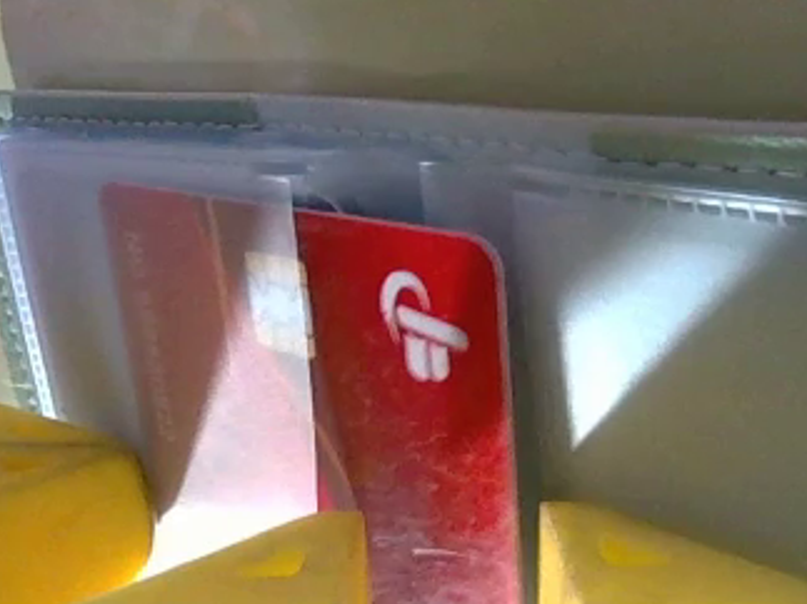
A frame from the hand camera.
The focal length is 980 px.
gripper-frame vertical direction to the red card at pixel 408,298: up
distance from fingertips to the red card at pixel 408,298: 2.6cm
